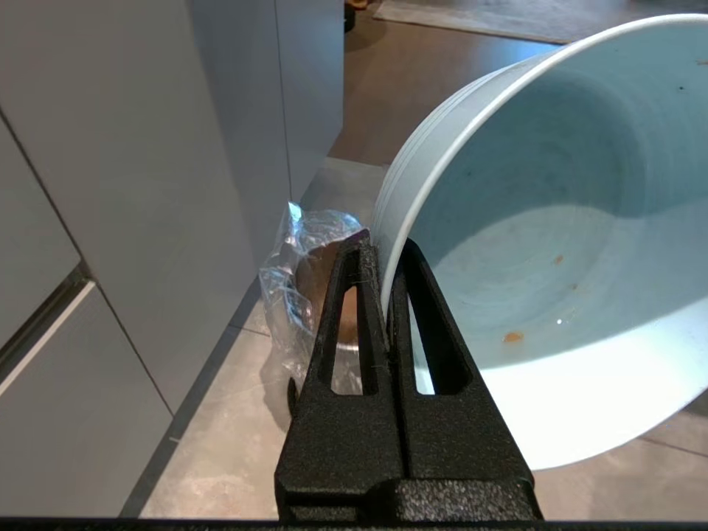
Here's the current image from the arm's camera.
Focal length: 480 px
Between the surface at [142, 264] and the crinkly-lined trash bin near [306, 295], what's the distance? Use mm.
218 mm
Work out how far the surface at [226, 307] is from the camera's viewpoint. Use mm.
779 mm
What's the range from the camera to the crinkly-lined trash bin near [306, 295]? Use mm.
658 mm
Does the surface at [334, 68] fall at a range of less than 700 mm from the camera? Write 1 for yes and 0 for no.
0
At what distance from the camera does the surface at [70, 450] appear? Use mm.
476 mm
